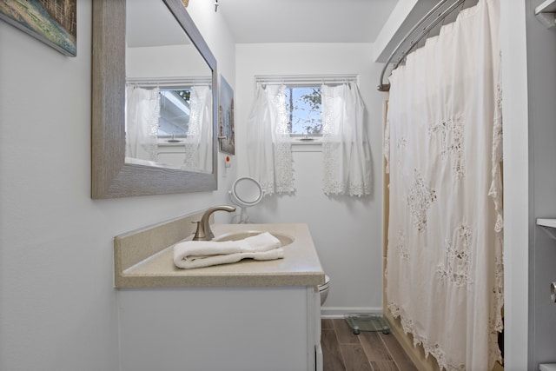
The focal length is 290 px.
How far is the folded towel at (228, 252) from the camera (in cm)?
95.8
